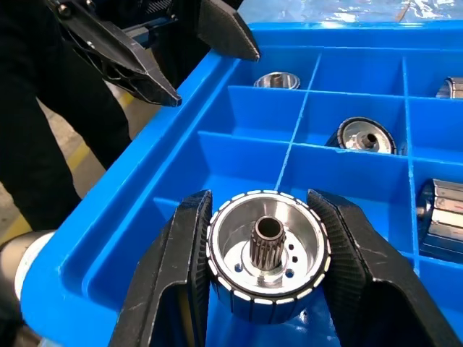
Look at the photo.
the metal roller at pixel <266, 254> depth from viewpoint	0.075 m.
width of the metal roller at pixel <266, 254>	0.033 m.
